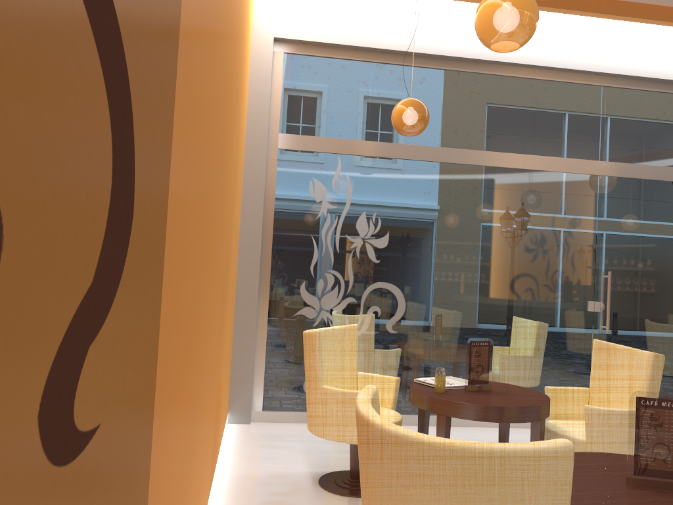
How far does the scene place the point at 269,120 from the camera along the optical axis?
17.6ft

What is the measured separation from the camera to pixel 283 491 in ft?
11.9

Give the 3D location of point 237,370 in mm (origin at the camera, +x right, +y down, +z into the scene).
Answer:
(-879, 1049, 5181)

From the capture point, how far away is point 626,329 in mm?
5771

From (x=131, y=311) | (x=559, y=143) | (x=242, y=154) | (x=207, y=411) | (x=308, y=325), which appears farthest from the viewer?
(x=559, y=143)

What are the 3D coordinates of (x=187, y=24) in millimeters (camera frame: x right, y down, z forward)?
(-347, -532, 1358)

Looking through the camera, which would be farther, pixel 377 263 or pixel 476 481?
pixel 377 263

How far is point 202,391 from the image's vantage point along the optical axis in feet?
7.72

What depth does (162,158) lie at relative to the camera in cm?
113

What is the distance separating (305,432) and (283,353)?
74 centimetres

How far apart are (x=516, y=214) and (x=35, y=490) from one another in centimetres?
553

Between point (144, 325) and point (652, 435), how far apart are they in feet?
6.04

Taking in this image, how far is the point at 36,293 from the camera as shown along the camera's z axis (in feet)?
1.75

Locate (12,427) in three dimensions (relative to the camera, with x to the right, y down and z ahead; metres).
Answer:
(-0.28, 0.15, 0.50)

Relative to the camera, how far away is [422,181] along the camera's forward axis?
18.2 feet

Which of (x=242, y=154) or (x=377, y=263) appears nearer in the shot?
(x=242, y=154)

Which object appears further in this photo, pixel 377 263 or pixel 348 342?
pixel 377 263

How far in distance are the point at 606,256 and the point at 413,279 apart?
198 cm

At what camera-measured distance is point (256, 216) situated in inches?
207

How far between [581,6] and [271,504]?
192 inches

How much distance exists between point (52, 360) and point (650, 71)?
6513mm

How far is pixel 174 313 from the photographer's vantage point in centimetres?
143

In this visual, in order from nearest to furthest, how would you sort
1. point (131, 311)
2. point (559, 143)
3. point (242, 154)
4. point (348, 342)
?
point (131, 311), point (348, 342), point (242, 154), point (559, 143)
